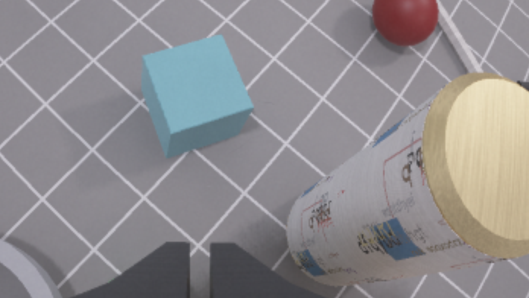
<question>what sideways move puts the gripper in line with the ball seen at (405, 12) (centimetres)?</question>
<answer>11.0 cm right</answer>
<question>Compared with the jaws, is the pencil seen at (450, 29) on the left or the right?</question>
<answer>right</answer>
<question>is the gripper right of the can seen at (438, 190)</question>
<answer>no</answer>
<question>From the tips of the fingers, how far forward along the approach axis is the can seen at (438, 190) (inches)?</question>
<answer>~0.3 in</answer>
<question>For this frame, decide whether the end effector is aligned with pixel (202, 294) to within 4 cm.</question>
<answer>no</answer>
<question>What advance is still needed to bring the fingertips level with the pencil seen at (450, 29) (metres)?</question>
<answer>~0.194 m</answer>
